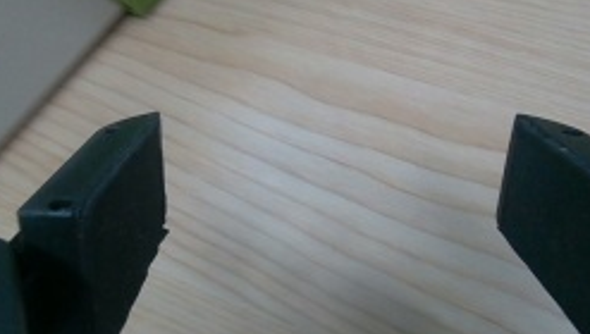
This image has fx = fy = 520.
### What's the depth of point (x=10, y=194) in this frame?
The depth is 161 mm.

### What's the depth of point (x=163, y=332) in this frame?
The depth is 133 mm.

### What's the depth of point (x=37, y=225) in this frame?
The depth is 67 mm.

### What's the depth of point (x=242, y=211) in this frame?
The depth is 149 mm.

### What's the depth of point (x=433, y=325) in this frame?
The depth is 128 mm.

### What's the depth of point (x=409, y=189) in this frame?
The depth is 147 mm.

